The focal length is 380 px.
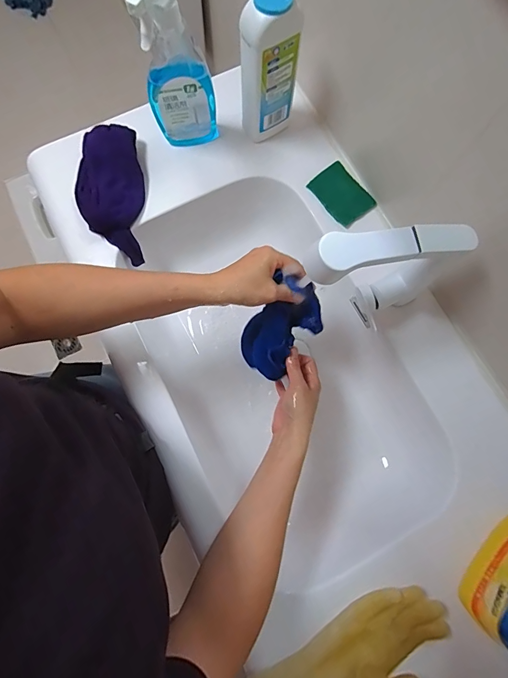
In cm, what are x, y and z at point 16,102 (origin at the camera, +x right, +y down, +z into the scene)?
(-118.1, -117.5, 180.7)

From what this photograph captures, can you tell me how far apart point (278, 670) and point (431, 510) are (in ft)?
0.91

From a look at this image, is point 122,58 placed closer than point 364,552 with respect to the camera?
No

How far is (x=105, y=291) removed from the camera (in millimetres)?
406

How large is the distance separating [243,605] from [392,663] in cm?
22.9

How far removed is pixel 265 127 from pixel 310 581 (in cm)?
66.5

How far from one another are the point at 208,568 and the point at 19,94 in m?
2.27

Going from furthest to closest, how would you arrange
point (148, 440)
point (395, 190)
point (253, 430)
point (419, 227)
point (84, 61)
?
1. point (84, 61)
2. point (253, 430)
3. point (395, 190)
4. point (148, 440)
5. point (419, 227)

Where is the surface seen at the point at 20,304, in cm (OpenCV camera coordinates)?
(-23.1, -3.5, 37.7)

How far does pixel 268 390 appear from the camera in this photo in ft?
2.24

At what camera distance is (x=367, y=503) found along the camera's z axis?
60.0 centimetres

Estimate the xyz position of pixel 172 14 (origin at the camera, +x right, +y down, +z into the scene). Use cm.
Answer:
(-9.3, -37.1, 40.7)

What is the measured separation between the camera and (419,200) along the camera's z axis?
0.58m

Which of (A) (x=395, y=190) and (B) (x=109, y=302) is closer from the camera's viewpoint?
(B) (x=109, y=302)

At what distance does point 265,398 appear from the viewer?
68.0cm

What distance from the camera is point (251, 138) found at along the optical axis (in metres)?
0.62

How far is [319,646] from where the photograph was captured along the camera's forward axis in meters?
0.50

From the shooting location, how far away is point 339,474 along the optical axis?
0.66 metres

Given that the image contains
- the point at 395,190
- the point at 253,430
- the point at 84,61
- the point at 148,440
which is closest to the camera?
the point at 148,440

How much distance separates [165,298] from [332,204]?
343mm

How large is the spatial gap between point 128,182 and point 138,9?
0.819 feet

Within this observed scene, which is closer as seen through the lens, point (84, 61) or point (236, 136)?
point (236, 136)

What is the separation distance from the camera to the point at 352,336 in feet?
2.20
